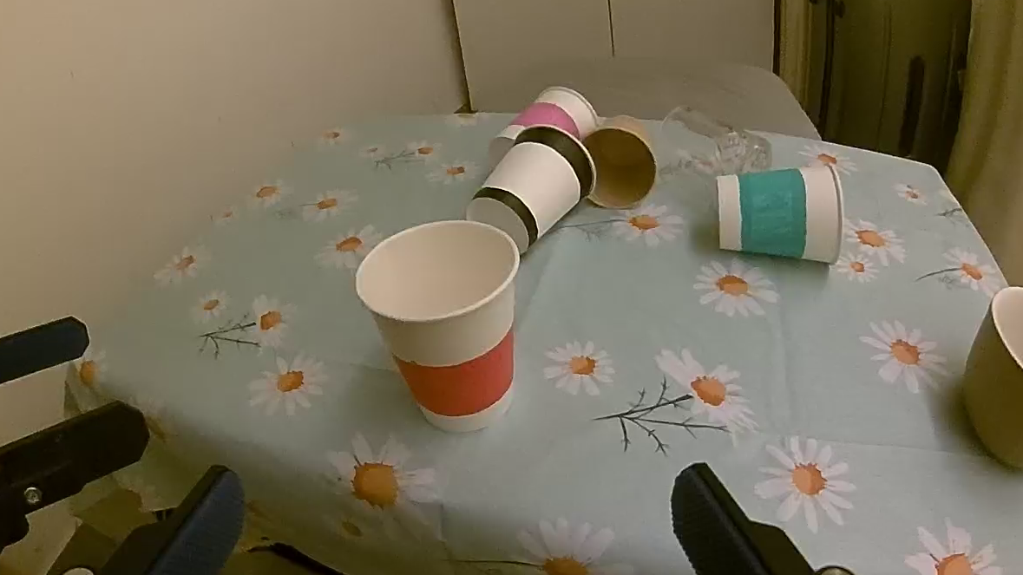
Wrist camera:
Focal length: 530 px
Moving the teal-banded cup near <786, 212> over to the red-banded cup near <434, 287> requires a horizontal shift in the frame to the left.
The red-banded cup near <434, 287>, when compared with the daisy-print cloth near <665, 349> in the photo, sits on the left.
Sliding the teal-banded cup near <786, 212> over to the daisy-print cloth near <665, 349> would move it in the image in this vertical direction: down.
